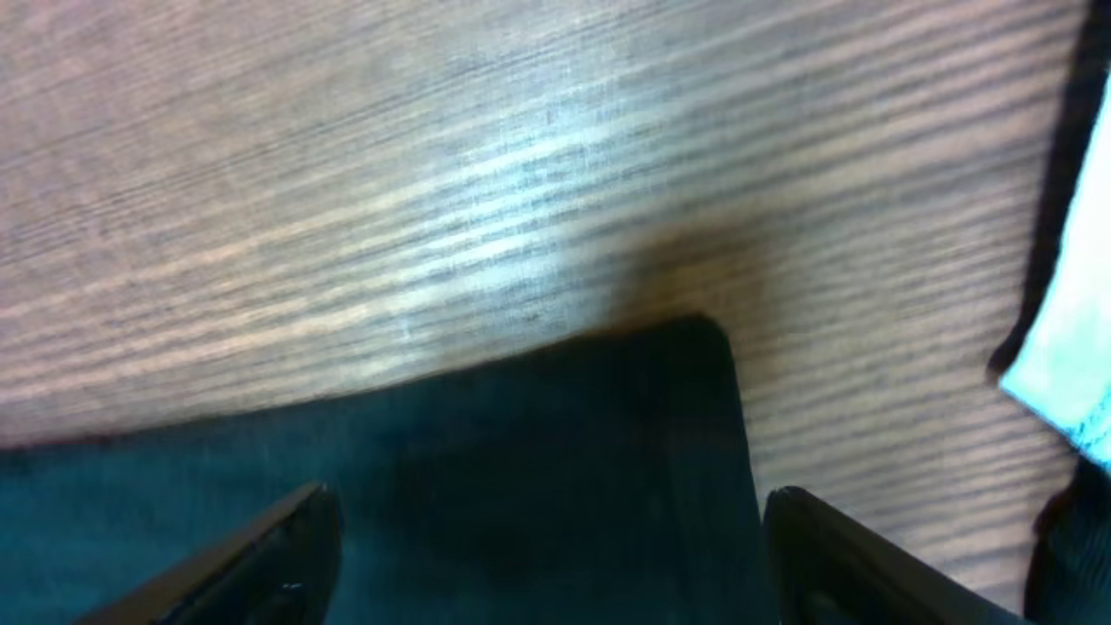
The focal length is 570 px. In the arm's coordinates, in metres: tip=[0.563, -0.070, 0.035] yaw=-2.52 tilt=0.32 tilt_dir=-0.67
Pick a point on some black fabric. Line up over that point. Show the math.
Black fabric: at (539, 476)
Going straight down, the gripper lands at: (565, 439)
Error right in the image ≈ -0.006 m
Error up in the image ≈ -0.009 m
Image right, in the arm's axes = (cos(yaw), sin(yaw)) = (cos(-2.52), sin(-2.52)) = (-0.813, -0.582)
Image up, in the arm's axes = (-sin(yaw), cos(yaw)) = (0.582, -0.813)
Move = error right × image right + error up × image up = -0.006 × (-0.813, -0.582) + (-0.009) × (0.582, -0.813) = (0.000, 0.011) m
Target = tip + move = (0.563, -0.070) + (0.000, 0.011) = (0.563, -0.059) m
Length of the move = √(0.000² + 0.011²) = 0.011 m
Lined up before moving (within 0.02 m)? 0.011 < 0.02, so yes
